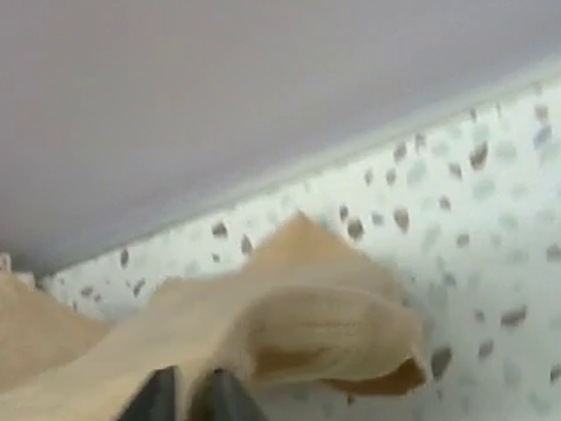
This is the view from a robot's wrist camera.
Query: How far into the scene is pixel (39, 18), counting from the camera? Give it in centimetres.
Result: Depth: 51.2 centimetres.
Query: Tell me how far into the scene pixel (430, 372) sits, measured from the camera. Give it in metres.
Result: 0.511 metres, roughly.
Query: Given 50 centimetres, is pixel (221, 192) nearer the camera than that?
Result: No
